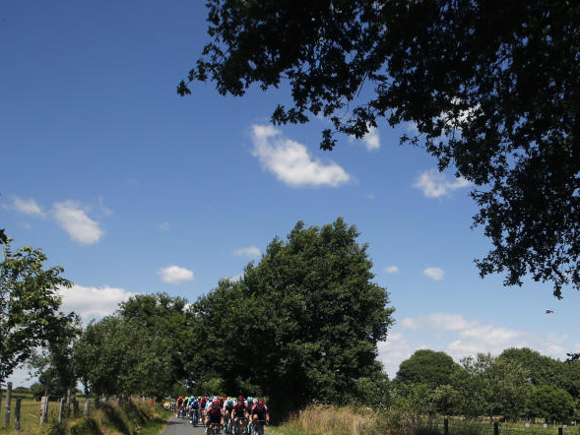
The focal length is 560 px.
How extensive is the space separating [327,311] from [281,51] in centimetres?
3210

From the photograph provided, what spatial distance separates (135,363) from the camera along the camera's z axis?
31.7 metres

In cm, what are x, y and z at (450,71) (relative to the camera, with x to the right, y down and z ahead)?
(232, -211, 793)

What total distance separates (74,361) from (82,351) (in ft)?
2.21

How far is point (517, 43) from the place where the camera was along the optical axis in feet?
25.1

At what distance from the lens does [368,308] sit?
39.6 metres

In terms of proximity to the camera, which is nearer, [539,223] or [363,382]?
[539,223]

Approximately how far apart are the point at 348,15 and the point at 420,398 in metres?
31.9

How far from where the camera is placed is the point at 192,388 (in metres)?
76.7

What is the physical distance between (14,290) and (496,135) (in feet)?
36.7

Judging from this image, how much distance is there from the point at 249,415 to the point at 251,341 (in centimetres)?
1870

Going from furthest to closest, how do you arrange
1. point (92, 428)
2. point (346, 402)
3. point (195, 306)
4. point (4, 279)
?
point (195, 306) > point (346, 402) > point (92, 428) > point (4, 279)

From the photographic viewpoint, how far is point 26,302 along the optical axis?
13.4 meters

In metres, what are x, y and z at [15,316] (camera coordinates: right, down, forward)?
(-6.26, 2.26, 13.35)

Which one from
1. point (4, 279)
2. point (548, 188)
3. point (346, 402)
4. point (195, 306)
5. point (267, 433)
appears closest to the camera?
point (548, 188)

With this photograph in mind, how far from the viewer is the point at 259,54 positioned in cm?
783

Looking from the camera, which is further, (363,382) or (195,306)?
(195,306)

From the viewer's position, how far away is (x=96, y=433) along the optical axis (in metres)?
18.2

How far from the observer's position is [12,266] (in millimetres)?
13537

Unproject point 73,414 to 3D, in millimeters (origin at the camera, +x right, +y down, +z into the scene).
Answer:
(-7177, 6578, 19305)

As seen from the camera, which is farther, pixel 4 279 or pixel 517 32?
pixel 4 279

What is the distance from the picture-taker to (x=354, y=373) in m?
38.6

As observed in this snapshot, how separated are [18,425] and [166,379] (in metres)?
54.0
